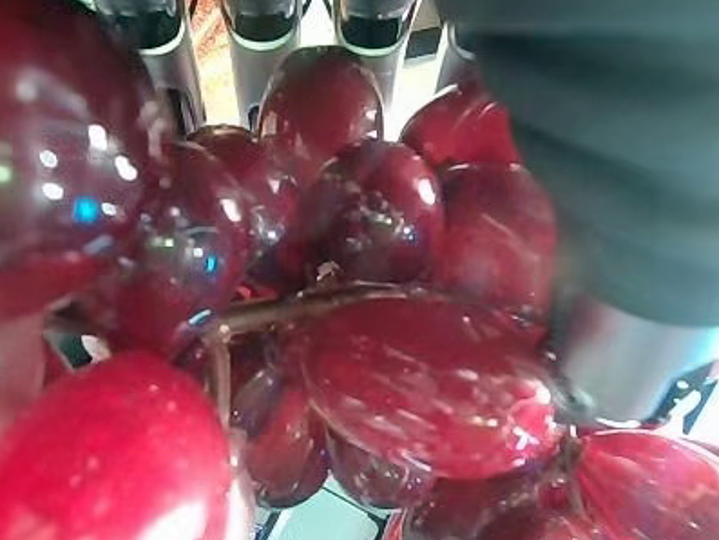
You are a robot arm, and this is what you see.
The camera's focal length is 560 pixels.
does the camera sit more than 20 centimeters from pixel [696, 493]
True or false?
false

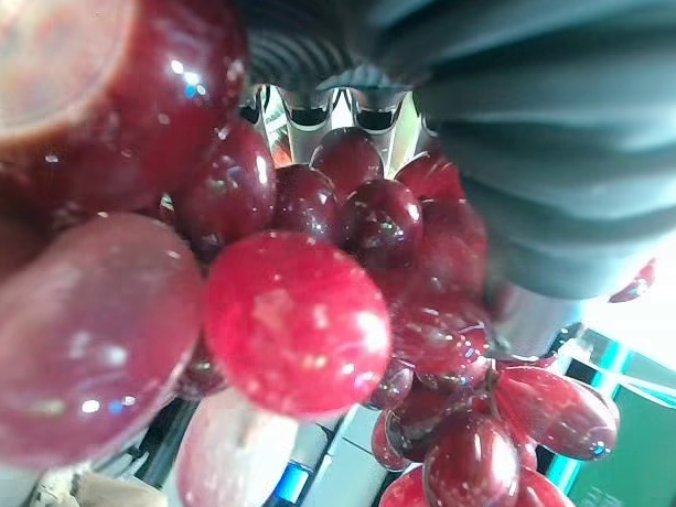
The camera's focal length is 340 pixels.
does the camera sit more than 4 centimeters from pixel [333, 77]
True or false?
true

